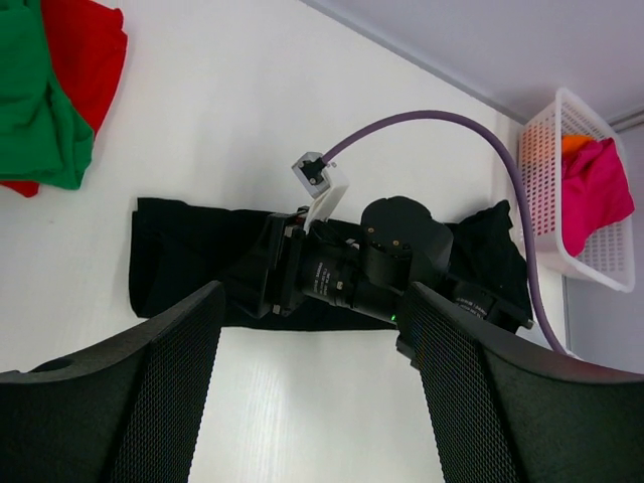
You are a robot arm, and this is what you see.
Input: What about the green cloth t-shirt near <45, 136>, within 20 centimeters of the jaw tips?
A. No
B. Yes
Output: A
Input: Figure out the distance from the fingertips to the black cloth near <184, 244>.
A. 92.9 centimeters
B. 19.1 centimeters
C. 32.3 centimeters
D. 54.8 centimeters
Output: C
